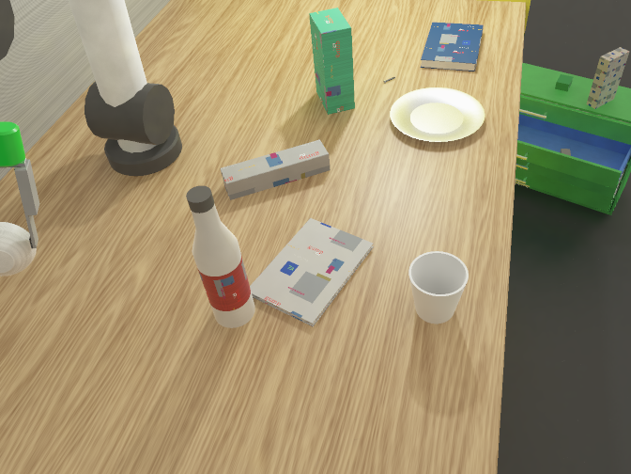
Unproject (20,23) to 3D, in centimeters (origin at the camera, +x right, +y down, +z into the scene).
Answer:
(-55.9, -40.5, 111.6)

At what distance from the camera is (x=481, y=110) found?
1.124 m

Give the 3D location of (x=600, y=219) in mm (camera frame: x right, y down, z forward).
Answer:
(1065, -65, 2176)

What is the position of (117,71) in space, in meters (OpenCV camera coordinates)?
(-0.329, -0.274, 0.979)

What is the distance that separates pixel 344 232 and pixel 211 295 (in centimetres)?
25.1

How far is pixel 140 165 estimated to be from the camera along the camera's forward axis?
3.520 feet

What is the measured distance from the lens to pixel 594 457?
5.182 feet

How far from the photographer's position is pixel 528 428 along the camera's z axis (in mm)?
1651

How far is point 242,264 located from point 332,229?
8.27 inches

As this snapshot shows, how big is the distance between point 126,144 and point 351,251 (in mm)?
478

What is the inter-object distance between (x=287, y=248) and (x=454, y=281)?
26.5cm

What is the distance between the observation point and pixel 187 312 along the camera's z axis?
0.865 metres

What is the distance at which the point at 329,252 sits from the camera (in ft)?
2.988

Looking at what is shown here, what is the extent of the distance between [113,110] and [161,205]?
18.4 cm

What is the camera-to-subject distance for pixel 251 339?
0.823 metres

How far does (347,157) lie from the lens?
3.550 ft

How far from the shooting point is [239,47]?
4.599ft

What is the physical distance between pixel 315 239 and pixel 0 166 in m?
0.449
